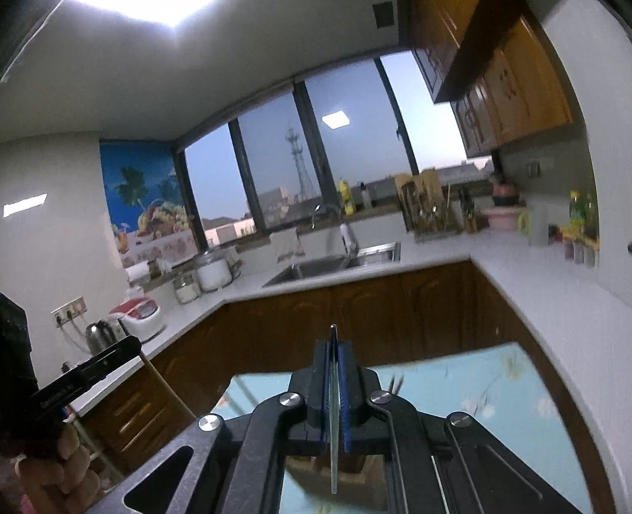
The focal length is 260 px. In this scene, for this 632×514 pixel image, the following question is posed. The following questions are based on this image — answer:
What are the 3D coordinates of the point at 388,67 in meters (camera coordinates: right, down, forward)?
(0.524, -1.480, 1.577)

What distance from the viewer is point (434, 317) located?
1206mm

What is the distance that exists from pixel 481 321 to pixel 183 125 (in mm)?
2682

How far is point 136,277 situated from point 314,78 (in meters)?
2.024

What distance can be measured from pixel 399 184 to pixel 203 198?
1.794m

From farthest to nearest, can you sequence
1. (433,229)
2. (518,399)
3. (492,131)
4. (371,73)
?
(371,73), (433,229), (492,131), (518,399)

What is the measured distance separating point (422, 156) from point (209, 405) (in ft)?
7.000

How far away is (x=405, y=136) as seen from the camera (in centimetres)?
168.8

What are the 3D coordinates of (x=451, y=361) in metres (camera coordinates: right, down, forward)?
(0.314, 0.238, 0.514)

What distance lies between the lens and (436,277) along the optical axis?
3.804 feet

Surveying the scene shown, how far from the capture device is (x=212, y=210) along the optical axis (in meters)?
2.319

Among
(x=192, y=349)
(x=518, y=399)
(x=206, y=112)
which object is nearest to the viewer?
(x=518, y=399)

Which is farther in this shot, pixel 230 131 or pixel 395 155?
pixel 230 131

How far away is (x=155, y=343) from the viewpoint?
1089 mm

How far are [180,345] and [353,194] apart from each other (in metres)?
1.468

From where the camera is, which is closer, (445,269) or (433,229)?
(445,269)

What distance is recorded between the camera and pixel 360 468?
227 millimetres

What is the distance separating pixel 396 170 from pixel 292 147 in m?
0.836

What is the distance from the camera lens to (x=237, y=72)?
1.508m

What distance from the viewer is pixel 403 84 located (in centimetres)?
158.5

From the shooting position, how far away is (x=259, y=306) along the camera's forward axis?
4.944 feet

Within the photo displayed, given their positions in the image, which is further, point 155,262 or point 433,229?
point 155,262

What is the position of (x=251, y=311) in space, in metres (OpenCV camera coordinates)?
(-0.398, 0.327, 1.537)
